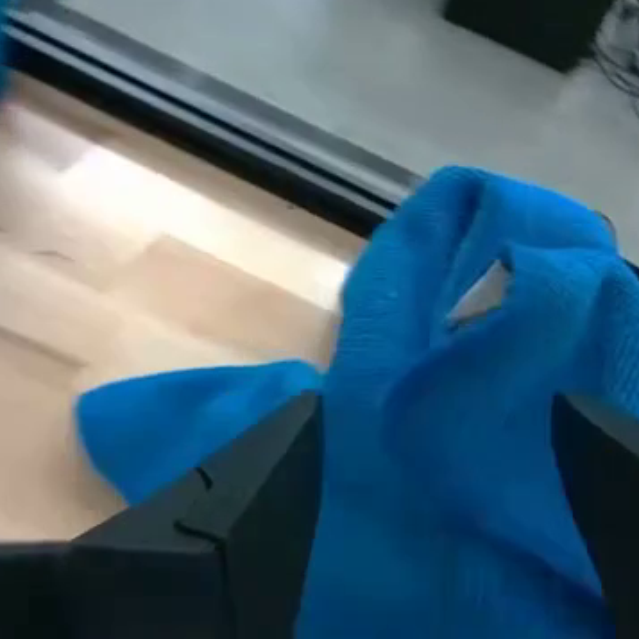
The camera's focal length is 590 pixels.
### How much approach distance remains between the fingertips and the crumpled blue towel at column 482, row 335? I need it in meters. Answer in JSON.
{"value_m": 0.015}

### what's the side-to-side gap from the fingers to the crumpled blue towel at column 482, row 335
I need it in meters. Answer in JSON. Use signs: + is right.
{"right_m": 0.006}

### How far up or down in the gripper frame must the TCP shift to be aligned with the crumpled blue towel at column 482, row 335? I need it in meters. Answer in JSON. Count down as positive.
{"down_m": -0.010}

